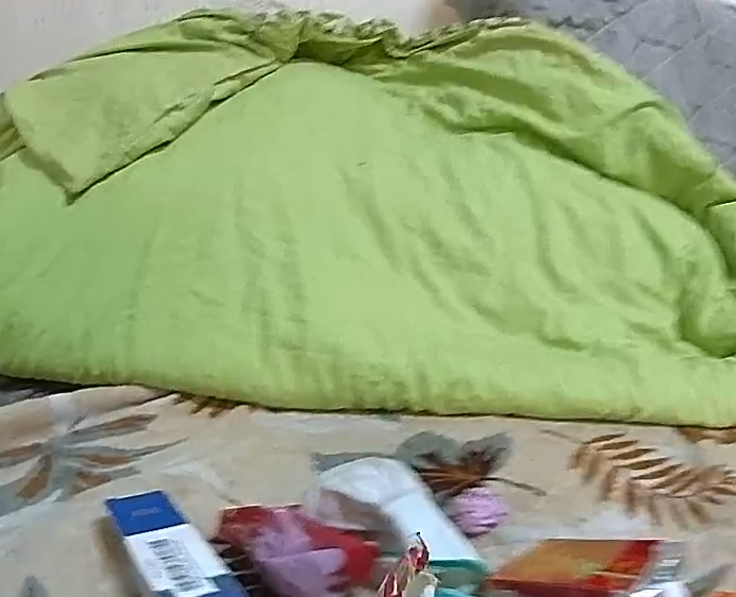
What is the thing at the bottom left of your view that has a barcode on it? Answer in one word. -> Box
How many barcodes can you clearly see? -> Just one
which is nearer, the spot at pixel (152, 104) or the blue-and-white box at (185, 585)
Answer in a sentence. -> Of the spot at pixel (152, 104) and the blue-and-white box at (185, 585), nearest the camera position is the blue-and-white box at (185, 585).
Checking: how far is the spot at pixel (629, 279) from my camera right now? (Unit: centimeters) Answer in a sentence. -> The camera is separated from the spot at pixel (629, 279) by 66.9 cm.
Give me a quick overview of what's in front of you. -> I see a large, rumpled piece of bright green fabric lying across a beige surface with a leaf pattern. In front of it, along the bottom of the view, is a jumble of small items in blue, white, red, purple and orange. Some of them are blurry or cut off by the edge of the picture.
